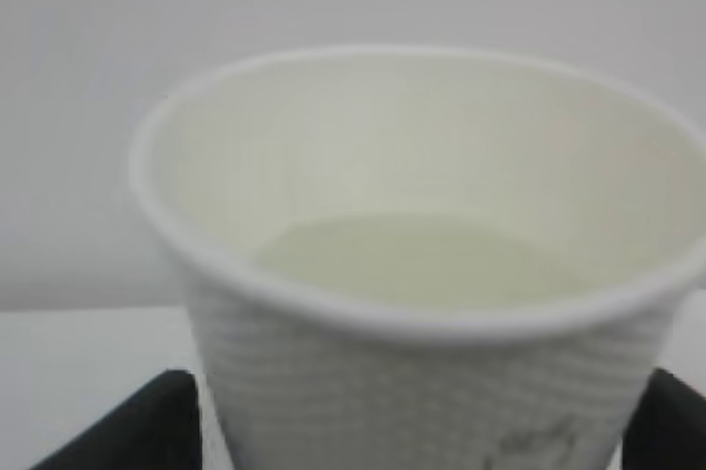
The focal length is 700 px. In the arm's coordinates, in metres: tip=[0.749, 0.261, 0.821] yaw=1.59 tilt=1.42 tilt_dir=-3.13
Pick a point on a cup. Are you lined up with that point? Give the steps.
Cup: at (426, 389)
Spot straight below the gripper: below the image
Error right in the image ≈ -0.002 m
Error up in the image ≈ -0.033 m (as if seen from straight overhead; perspective puts the point's pixel above the landing spot)
Image right, in the arm's axes = (cos(yaw), sin(yaw)) = (cos(1.59), sin(1.59)) = (-0.019, 1.000)
Image up, in the arm's axes = (-sin(yaw), cos(yaw)) = (-1.000, -0.019)
Move = error right × image right + error up × image up = -0.002 × (-0.019, 1.000) + (-0.033) × (-1.000, -0.019) = (0.033, -0.001) m
New position = tip + move = (0.749, 0.261) + (0.033, -0.001) = (0.782, 0.260) m
Length of the move = √(0.033² + (-0.001)²) = 0.033 m
Lined up (within 0.02 m)? 0.033 ≥ 0.02, so no
